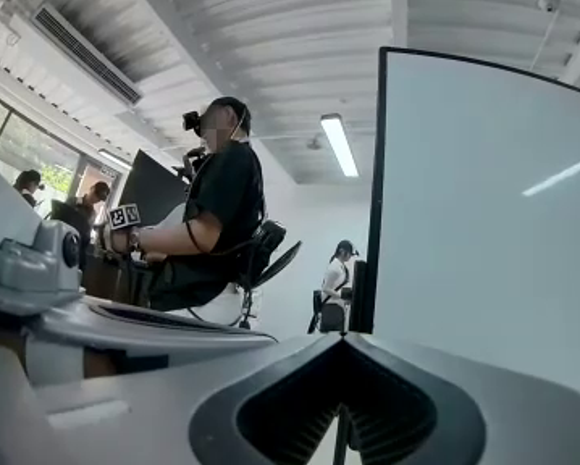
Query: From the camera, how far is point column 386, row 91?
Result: around 0.476 m
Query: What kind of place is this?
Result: It's an indoor workspace with white walls, chairs, screens and several people.
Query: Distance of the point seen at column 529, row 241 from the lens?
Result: around 0.325 m
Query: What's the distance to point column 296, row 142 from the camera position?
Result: around 3.068 m
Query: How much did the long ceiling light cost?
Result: The photo can't show what the light cost, so I can't tell.
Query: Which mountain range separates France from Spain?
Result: The Pyrenees separate France from Spain.
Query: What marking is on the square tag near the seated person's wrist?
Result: It has a blocky black-and-white pattern, like a printed marker code.
